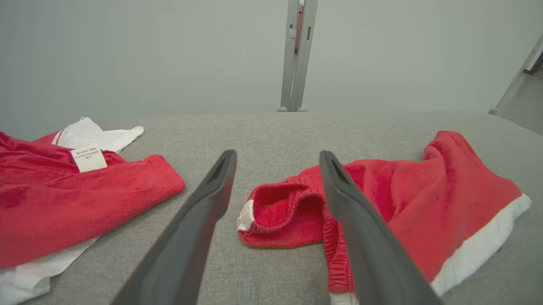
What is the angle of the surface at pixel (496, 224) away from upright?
About 62°.

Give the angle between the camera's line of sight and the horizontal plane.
About 38°.

